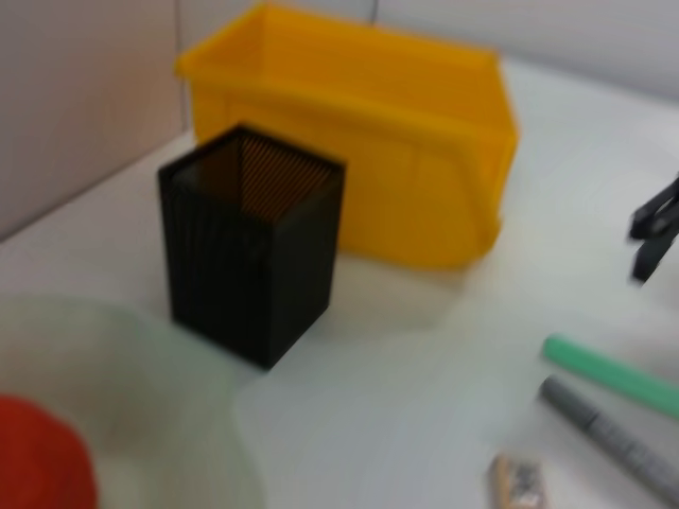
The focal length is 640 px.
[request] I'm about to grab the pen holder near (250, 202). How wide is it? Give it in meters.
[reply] Around 0.098 m.
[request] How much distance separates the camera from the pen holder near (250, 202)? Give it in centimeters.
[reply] Around 39.9 cm.
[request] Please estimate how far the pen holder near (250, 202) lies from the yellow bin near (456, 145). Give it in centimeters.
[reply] Around 12.8 cm.
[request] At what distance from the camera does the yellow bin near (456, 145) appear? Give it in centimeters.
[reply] Around 37.2 cm.
